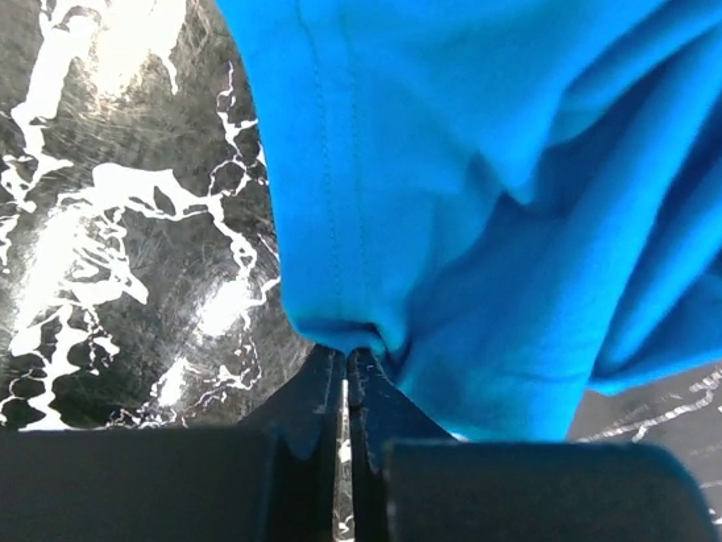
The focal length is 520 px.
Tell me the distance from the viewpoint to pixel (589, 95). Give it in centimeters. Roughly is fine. Approx. 10 centimeters.
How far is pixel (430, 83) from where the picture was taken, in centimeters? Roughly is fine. Approx. 10 centimeters.
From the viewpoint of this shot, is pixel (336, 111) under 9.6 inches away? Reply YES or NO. YES.
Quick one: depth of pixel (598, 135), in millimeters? Approx. 105 millimeters.
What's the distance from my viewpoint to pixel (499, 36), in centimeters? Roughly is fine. Approx. 10 centimeters.
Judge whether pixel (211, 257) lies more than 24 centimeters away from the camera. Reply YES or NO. NO.
